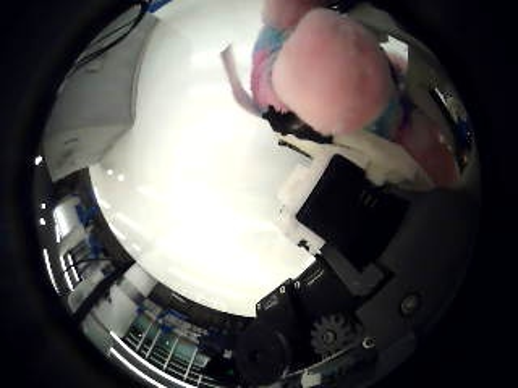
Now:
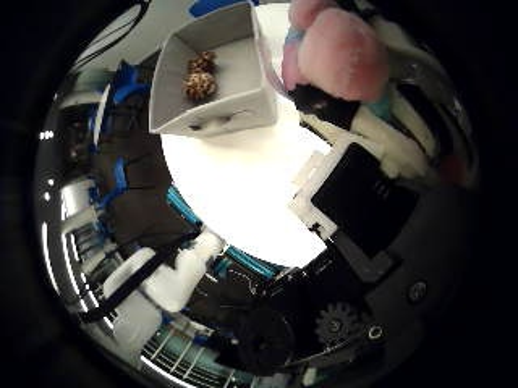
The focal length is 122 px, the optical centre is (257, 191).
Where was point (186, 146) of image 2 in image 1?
[97, 172]
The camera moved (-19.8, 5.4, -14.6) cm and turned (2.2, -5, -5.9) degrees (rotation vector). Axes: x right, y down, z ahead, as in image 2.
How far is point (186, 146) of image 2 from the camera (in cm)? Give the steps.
Same point in image 1: (97, 172)
Lens distortion: too large to triangulate
Estimated depth: about 34.3 cm
